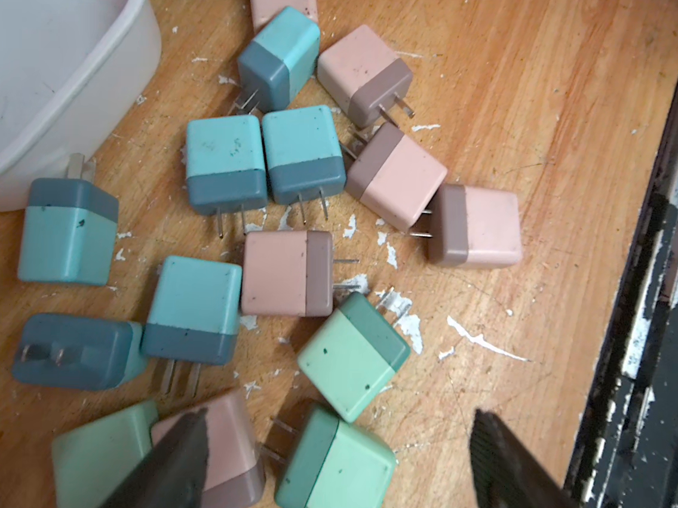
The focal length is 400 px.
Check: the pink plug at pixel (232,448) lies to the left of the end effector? yes
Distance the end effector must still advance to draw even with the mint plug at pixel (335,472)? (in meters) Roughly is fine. 0.05 m
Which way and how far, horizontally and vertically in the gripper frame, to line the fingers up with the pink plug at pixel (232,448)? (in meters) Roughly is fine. left by 0.05 m, down by 0.09 m
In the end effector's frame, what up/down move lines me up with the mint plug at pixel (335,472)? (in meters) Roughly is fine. down by 0.10 m
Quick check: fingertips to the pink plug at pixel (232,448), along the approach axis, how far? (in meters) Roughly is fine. 0.05 m
